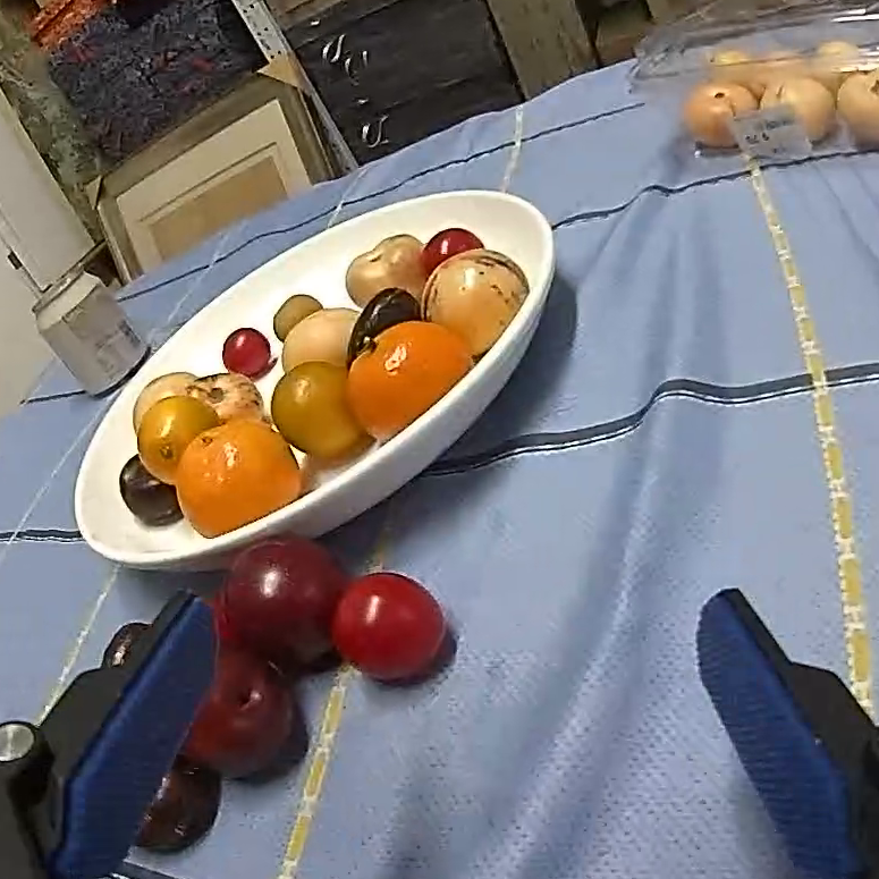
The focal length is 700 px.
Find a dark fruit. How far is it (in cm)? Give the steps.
Location: (387, 619)
Opposite edges: (342, 595), (436, 658)
Apparent span = √((436 - 342)² + (658 - 595)²) = 113 px
Physical span ≈ 3.2 cm
Depth = focal length · physical span / apparent span = 700 · 3.2 / 113 = 19.8 cm
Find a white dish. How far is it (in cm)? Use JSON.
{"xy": [500, 220], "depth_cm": 33.4}
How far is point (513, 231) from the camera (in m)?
0.322
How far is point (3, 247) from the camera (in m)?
1.334
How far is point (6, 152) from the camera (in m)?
1.326
